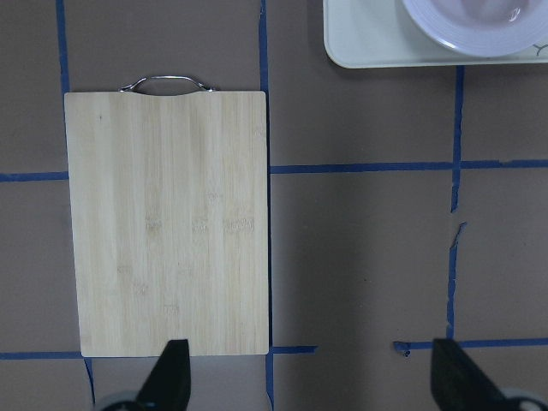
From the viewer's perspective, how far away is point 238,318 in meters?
0.498

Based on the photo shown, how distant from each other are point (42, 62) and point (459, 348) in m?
0.518

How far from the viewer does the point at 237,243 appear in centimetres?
48.6

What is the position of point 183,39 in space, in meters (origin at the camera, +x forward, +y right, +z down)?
(0.461, -0.112, -0.190)

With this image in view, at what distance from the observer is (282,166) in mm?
482

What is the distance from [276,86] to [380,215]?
0.650 feet

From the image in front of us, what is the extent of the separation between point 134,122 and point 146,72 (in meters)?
0.060

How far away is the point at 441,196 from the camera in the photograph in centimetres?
48.5

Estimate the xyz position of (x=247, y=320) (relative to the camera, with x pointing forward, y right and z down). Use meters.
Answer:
(0.499, -0.042, 0.145)

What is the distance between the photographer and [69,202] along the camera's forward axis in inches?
18.97

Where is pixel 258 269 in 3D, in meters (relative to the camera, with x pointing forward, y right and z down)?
(0.491, -0.028, 0.080)

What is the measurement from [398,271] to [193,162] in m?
0.284

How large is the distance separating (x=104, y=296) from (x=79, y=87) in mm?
252

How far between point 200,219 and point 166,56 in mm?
193

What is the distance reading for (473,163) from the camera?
1.582ft

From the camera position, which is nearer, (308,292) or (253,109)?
(253,109)

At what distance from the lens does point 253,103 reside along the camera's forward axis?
0.467 metres

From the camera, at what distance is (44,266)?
49.4cm

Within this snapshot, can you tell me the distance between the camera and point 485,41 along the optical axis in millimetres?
454

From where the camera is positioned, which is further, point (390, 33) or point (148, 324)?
point (148, 324)
